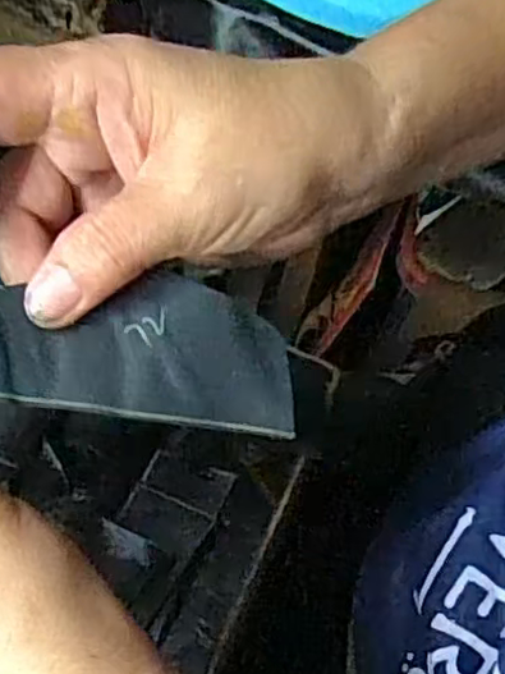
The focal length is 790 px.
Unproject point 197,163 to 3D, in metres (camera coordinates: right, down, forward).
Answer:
(-0.015, -0.044, 0.212)

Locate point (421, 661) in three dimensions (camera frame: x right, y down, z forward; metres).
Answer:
(0.060, 0.116, 0.275)

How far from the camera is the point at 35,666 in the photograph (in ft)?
0.500

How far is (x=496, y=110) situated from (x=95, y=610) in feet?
0.692

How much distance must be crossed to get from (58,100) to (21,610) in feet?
0.428

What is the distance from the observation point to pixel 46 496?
0.267 meters

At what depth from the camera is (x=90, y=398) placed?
8.44 inches

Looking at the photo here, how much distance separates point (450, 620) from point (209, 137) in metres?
0.172

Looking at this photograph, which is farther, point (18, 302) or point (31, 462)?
point (31, 462)

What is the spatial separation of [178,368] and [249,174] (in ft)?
0.179

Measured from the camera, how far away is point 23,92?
0.208 m

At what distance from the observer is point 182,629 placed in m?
0.253

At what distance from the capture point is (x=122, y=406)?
0.706ft

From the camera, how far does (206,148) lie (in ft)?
0.701

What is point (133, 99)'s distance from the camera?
214 mm

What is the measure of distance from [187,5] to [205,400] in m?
0.442

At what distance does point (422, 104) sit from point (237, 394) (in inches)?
3.97

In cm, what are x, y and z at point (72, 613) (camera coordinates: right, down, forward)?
(-3.9, 6.0, 16.2)

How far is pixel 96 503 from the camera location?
0.881 feet
